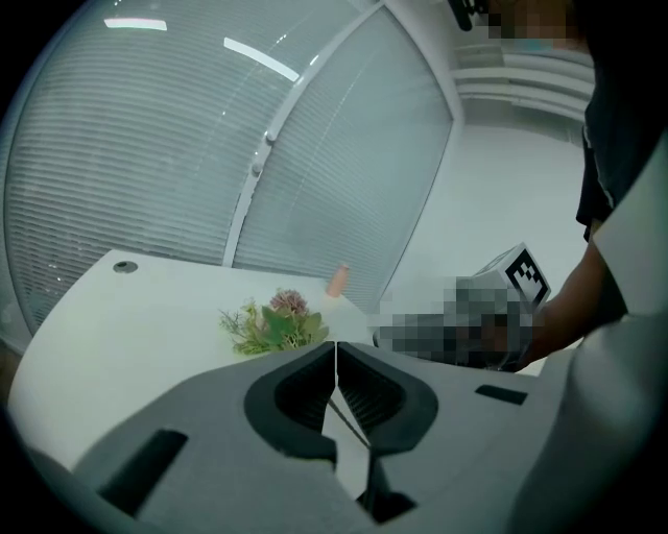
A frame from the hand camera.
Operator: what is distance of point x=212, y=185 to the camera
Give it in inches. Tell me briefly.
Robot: The camera sees point x=212, y=185 at a depth of 14.2 in.
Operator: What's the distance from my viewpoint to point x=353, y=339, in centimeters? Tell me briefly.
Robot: In this image, the depth of point x=353, y=339 is roughly 42.0 cm.
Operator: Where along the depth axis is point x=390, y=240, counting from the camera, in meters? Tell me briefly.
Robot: The distance between the lens and point x=390, y=240 is 0.969 m.
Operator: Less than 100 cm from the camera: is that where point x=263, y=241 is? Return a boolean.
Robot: True
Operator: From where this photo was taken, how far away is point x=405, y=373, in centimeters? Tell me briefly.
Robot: In this image, the depth of point x=405, y=373 is roughly 6.1 cm.
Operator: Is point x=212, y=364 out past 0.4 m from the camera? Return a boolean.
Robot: False
